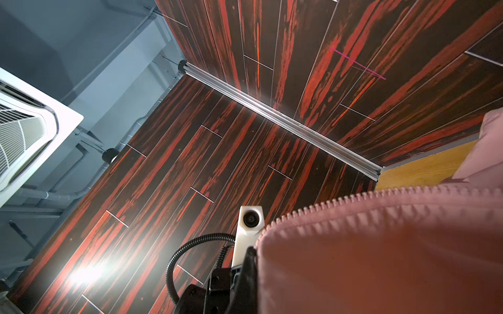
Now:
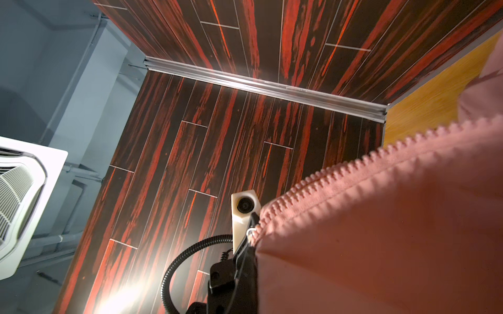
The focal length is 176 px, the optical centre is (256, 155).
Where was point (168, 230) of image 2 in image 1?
[161, 219]
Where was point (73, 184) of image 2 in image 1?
[76, 147]
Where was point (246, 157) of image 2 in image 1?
[248, 175]
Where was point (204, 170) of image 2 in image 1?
[209, 174]
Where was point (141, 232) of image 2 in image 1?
[136, 213]
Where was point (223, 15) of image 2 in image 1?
[264, 57]
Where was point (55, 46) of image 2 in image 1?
[105, 23]
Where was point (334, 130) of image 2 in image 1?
[331, 174]
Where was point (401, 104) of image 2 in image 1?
[393, 170]
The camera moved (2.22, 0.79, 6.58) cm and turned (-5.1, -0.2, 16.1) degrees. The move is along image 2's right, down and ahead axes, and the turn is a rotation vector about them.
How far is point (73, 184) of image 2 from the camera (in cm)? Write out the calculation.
Same point in image 1: (76, 147)
Lens distortion: small
Corrected for the turn = (76, 147) rotated by (5.1, 0.2, -16.1) degrees = (81, 181)
Disparity in x = 81 − 73 = 8 px, too small to triangulate
Estimated depth ≈ 185.7 cm
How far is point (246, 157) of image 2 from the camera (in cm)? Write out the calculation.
Same point in image 1: (248, 175)
Lens distortion: small
Corrected for the turn = (248, 175) rotated by (5.1, 0.2, -16.1) degrees = (252, 161)
Disparity in x = 252 − 246 = 6 px, too small to triangulate
Estimated depth ≈ 64.9 cm
